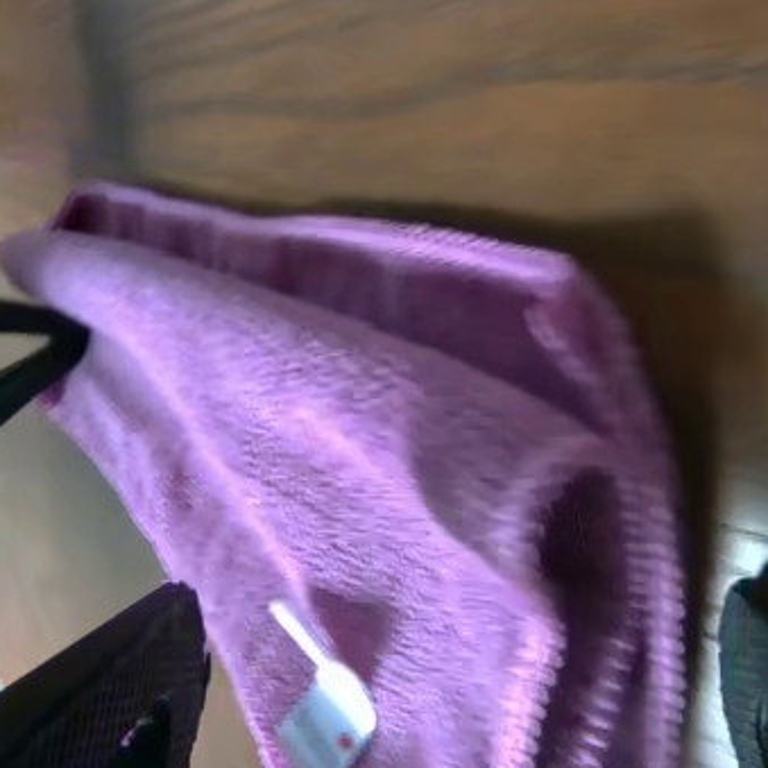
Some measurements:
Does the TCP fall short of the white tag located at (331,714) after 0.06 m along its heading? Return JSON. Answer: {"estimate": false}
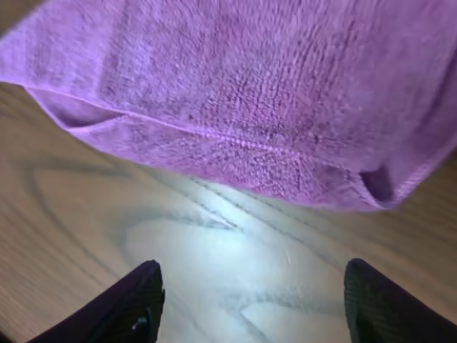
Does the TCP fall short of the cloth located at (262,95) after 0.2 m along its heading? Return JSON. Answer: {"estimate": false}
